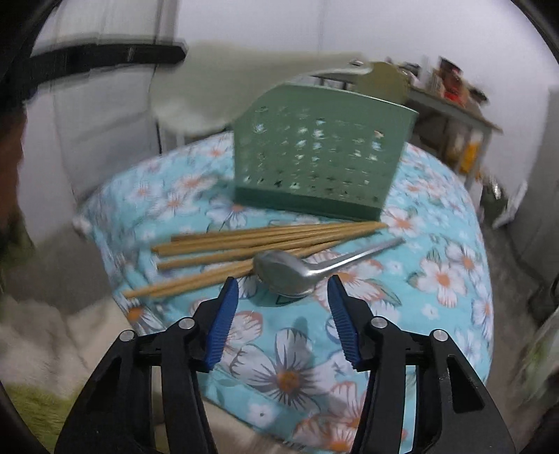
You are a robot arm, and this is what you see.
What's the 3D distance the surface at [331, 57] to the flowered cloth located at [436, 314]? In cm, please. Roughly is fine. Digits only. 23
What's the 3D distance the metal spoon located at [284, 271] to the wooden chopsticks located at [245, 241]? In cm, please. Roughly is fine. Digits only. 7
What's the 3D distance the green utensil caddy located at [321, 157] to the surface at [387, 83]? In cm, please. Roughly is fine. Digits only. 12
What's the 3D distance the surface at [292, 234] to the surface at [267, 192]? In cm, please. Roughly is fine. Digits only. 6
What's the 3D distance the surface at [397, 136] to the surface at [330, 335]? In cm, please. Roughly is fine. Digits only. 19
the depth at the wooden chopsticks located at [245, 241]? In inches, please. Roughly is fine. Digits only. 8
